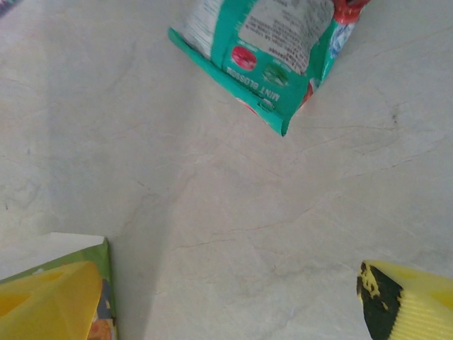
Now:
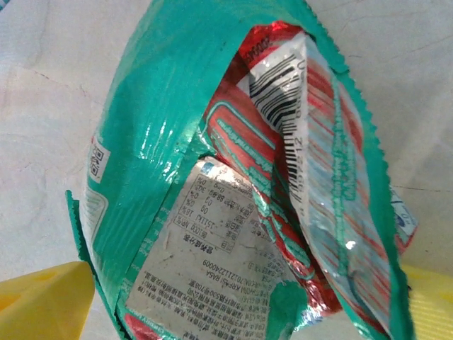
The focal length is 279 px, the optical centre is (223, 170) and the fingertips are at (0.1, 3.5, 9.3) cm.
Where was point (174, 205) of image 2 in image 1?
out of view
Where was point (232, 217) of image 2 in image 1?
out of view
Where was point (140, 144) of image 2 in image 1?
out of view
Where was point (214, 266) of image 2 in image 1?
[287, 13]
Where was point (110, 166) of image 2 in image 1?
out of view
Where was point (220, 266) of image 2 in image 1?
[290, 13]
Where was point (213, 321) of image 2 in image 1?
[285, 42]
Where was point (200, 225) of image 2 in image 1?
out of view
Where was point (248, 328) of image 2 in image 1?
[301, 51]
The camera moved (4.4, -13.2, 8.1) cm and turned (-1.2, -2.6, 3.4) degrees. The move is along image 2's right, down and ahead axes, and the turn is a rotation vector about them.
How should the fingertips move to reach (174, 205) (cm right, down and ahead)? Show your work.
Match in image 1: out of view, so can't triangulate
Depth by eye ≈ 8.0 cm
Right of the camera = (x − centre x) × depth ÷ focal length = (174 − 223) × 8.0 ÷ 279 = -1.4 cm
Down from the camera = (y − centre y) × depth ÷ focal length = (205 − 170) × 8.0 ÷ 279 = 1.0 cm
Offset = (right, down, depth) − fingertips = (-1.4, 1.0, 8.0) − (0.1, 3.5, 9.3) = (-1.5, -2.5, -1.3) cm
Would the fingertips close on that exact spot? no
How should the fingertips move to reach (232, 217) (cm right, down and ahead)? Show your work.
Match in image 1: out of view, so can't triangulate
Depth by eye ≈ 8.1 cm
Right of the camera = (x − centre x) × depth ÷ focal length = (232 − 223) × 8.1 ÷ 279 = 0.3 cm
Down from the camera = (y − centre y) × depth ÷ focal length = (217 − 170) × 8.1 ÷ 279 = 1.4 cm
Offset = (right, down, depth) − fingertips = (0.3, 1.4, 8.1) − (0.1, 3.5, 9.3) = (0.2, -2.1, -1.2) cm
Would the fingertips close on that exact spot? no
